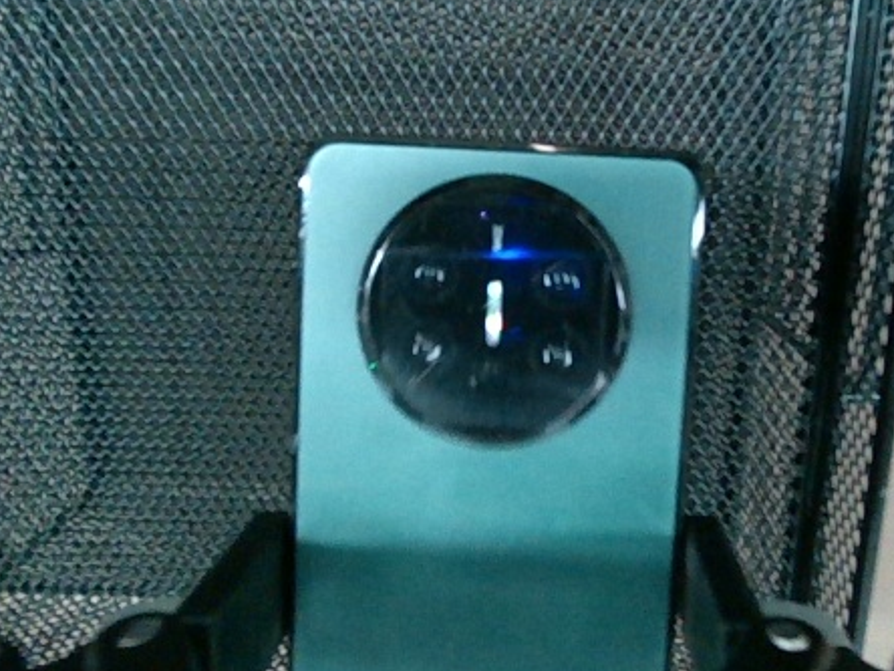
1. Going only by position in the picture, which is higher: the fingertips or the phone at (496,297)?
The phone at (496,297) is higher in the picture.
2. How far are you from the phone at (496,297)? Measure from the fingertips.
Measured at the fingertips, my distance to the phone at (496,297) is 2.4 in.
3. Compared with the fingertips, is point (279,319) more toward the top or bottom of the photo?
Point (279,319) is nearer the top of the photo than the fingertips.
